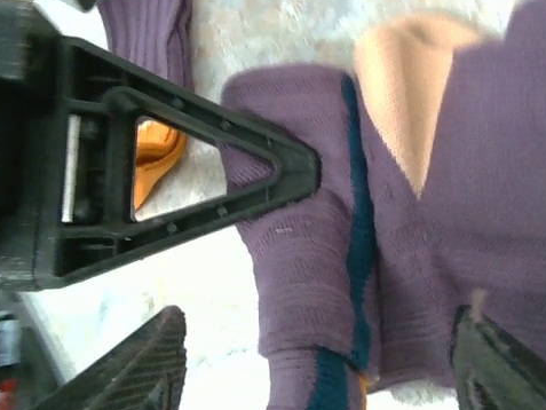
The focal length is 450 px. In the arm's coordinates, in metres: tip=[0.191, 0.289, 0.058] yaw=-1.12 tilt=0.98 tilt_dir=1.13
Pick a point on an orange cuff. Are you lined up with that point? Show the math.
Orange cuff: at (160, 143)
Where the gripper would land, going straight down: (412, 320)
Offset right in the picture ≈ -0.141 m
Offset up in the picture ≈ 0.080 m
Picture right, in the arm's axes = (cos(yaw), sin(yaw)) = (cos(-1.12), sin(-1.12)) = (0.436, -0.900)
Picture up, in the arm's axes = (-sin(yaw), cos(yaw)) = (0.900, 0.436)
Move = offset right · picture right + offset up · picture up = -0.141 · (0.436, -0.900) + 0.080 · (0.900, 0.436) = (0.011, 0.162) m
Target = tip + move = (0.191, 0.289) + (0.011, 0.162) = (0.202, 0.451) m
Length of the move = √(0.011² + 0.162²) = 0.162 m
Lined up (within 0.02 m)? 0.162 ≥ 0.02, so no
